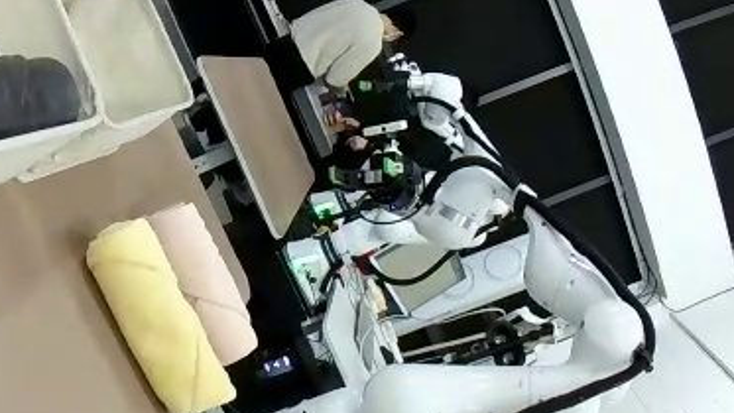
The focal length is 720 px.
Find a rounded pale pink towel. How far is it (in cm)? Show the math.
Location: (207, 286)
Opposite edges: (170, 207), (241, 357)
Apparent span = √((241 − 170)² + (357 − 207)²) = 166 px
Actual span ≈ 20.7 cm
Distance from the camera = focal length × actual span / apparent span = 720 × 20.7 / 166 = 89.8 cm
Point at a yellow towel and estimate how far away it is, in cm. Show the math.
Location: (132, 274)
Opposite edges: (109, 226), (203, 410)
Apparent span = √((203 − 109)² + (410 − 226)²) = 207 px
Actual span ≈ 21.4 cm
Distance from the camera = focal length × actual span / apparent span = 720 × 21.4 / 207 = 74.4 cm
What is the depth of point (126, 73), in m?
0.859
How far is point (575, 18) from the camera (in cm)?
380.4
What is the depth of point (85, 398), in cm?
62.0
